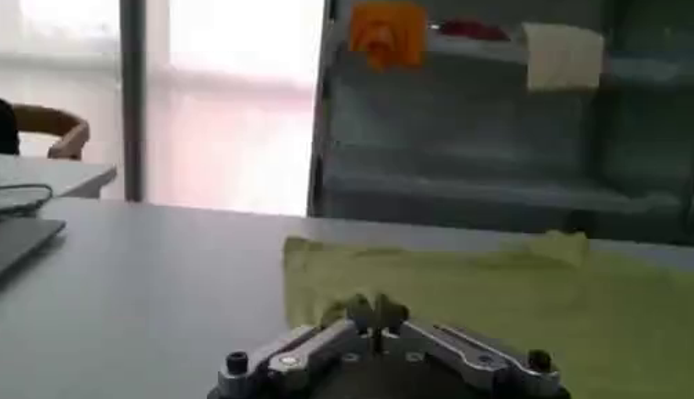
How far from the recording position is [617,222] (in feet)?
4.720

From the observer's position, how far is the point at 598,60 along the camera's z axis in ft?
3.721

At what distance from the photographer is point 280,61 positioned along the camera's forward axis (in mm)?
1639

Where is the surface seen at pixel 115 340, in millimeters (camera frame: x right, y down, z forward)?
(-166, 101, 324)

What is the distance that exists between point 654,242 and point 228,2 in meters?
1.549

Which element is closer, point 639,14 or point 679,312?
point 679,312

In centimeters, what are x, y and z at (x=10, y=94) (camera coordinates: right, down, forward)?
(-125.4, -39.1, 167.9)

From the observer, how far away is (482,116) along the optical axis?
4.986 feet

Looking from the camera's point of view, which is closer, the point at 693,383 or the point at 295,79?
the point at 693,383

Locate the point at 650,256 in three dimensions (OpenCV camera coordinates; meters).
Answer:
(0.420, 0.078, 0.625)

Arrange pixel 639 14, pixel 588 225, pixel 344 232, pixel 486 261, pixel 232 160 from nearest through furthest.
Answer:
pixel 486 261 < pixel 344 232 < pixel 639 14 < pixel 588 225 < pixel 232 160

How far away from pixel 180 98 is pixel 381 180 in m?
0.931

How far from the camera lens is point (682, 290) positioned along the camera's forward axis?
0.515 meters

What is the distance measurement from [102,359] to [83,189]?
1.497 feet

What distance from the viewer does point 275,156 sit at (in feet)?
5.682

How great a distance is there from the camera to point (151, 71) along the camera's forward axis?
5.431 feet

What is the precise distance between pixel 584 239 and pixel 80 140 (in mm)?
1365

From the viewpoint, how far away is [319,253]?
0.510 meters

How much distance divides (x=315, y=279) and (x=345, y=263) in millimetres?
55

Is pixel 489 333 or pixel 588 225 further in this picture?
pixel 588 225

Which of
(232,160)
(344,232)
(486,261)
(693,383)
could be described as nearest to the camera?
(693,383)

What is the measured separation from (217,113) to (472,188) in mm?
998

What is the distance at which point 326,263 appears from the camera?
1.603ft
